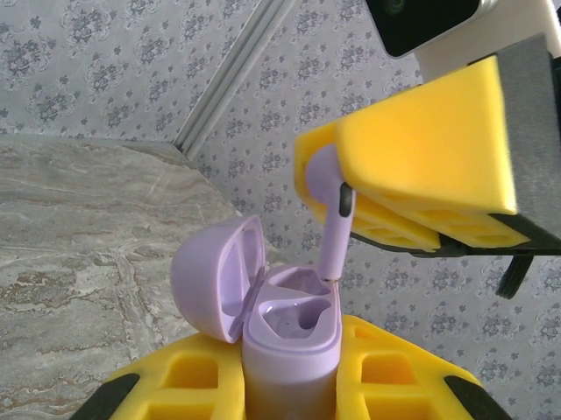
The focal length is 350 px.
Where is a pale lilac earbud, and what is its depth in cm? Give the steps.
Position in the image: (328, 187)
Opposite edges: (325, 146), (342, 272)
Apparent span = √((342 - 325)² + (272 - 146)²) = 127 px
True span ≈ 3.0 cm
Distance = focal length × true span / apparent span = 350 × 3.0 / 127 = 8.3 cm
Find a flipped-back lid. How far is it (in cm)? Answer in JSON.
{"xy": [216, 273], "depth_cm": 6.3}
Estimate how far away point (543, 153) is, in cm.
8.4
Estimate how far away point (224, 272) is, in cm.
7.0
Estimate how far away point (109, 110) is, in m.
0.577
